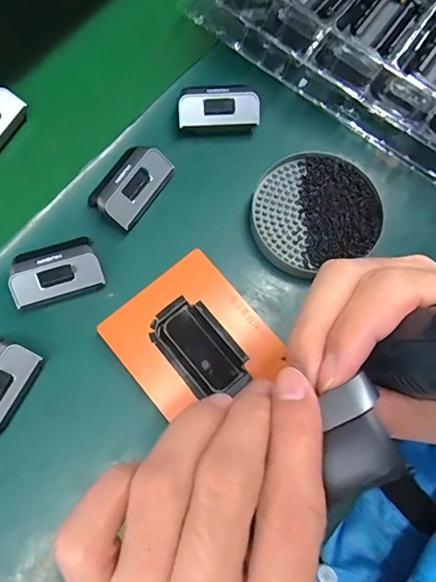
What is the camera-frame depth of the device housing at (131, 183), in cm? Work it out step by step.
Edge pixels: (157, 148), (106, 216)
Real size across the line of sight ~ 7.7 cm
Size in the image = sqrt((157 - 106)**2 + (216 - 148)**2) = 85 px
Focal length ~ 430 px
Depth = focal length * real size / size in the image = 430 * 7.7 / 85 = 39.0 cm
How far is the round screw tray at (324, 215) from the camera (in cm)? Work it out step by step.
Edge pixels: (249, 215), (383, 215)
Real size across the line of sight ~ 12.2 cm
Size in the image = 383 - 249 = 134 px
Depth = focal length * real size / size in the image = 430 * 12.2 / 134 = 39.1 cm
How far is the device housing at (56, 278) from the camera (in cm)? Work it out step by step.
Edge pixels: (8, 287), (98, 259)
Real size across the line of sight ~ 8.0 cm
Size in the image = sqrt((98 - 8)**2 + (287 - 259)**2) = 94 px
Depth = focal length * real size / size in the image = 430 * 8.0 / 94 = 36.6 cm
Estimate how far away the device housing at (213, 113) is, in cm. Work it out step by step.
Edge pixels: (177, 111), (260, 109)
Real size across the line of sight ~ 8.1 cm
Size in the image = sqrt((260 - 177)**2 + (111 - 109)**2) = 83 px
Depth = focal length * real size / size in the image = 430 * 8.1 / 83 = 42.0 cm
